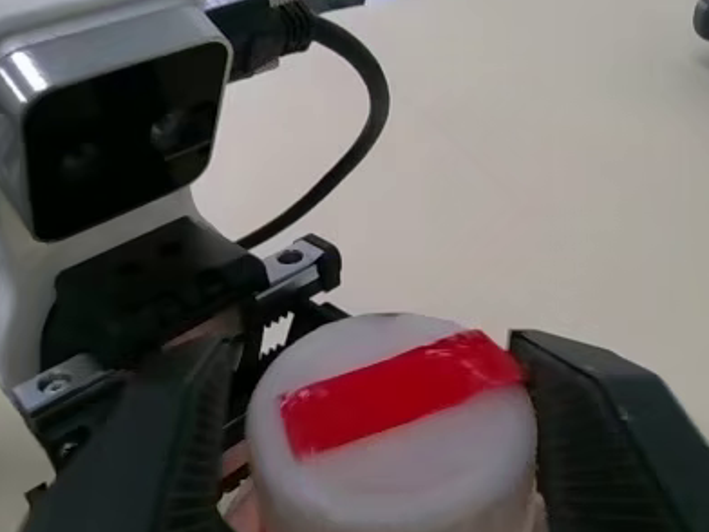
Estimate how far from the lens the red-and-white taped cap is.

The camera is separated from the red-and-white taped cap by 9.4 centimeters.

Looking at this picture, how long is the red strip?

The longest visible dimension of the red strip is 3.2 centimeters.

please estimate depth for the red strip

The red strip appears at a camera distance of 9.6 centimeters.

